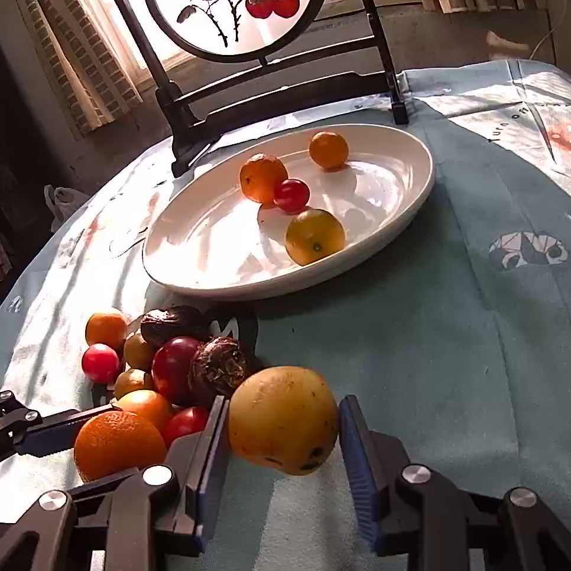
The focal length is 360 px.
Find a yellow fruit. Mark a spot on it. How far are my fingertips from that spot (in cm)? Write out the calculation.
Where the fingertips would meet: pixel (291, 415), depth ≈ 12.9 cm
Yellow fruit: pixel (285, 420), depth ≈ 10.7 cm
Ahead = object depth - fingertip depth = 10.7 - 12.9 = -2.2 cm
Right of the fingertips ≈ -0.2 cm
Down from the fingertips ≈ -0.5 cm
Distance = √(ahead² + right² + down²) = √((-2.2)² + (-0.2)² + (-0.5)²) = 2.3 cm
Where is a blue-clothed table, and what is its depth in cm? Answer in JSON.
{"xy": [560, 343], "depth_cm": 13.7}
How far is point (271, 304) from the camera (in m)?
0.24
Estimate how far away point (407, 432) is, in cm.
15.0
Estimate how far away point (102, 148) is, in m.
1.30
